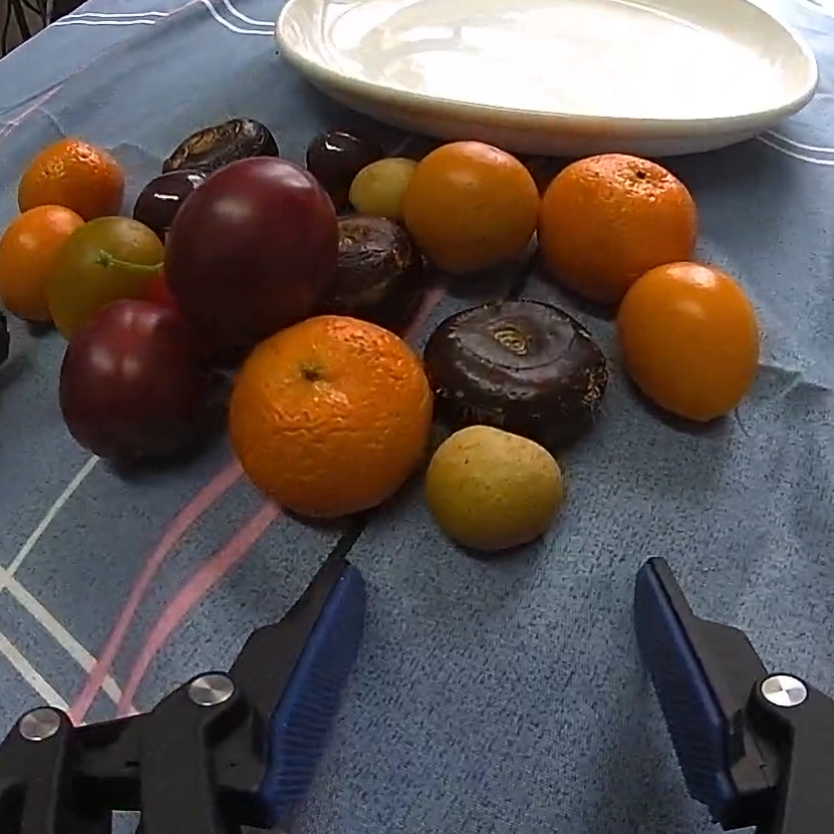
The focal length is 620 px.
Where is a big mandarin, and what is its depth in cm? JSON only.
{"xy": [328, 418], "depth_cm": 11.4}
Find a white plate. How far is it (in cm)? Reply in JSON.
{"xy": [560, 50], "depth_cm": 26.3}
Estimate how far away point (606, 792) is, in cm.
10.0
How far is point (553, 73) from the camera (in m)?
0.247
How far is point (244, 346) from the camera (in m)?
0.130
